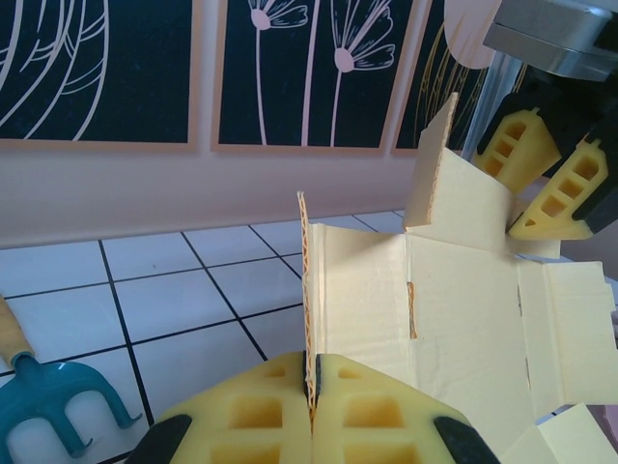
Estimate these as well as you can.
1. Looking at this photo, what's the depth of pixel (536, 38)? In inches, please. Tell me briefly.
5.8 inches.
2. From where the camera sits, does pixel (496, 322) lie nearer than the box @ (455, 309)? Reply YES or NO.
NO.
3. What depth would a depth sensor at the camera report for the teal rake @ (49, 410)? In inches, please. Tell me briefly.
Estimated at 9.8 inches.
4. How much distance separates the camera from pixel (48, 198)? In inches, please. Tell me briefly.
17.7 inches, roughly.
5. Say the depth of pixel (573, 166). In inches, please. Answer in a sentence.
Pixel (573, 166) sits about 7.5 inches away.
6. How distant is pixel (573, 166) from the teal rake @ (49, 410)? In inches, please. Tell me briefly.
Just about 13.5 inches.
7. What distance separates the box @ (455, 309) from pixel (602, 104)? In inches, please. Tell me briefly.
~5.2 inches
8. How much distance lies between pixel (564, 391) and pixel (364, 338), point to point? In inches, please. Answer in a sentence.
My estimate is 8.9 inches.
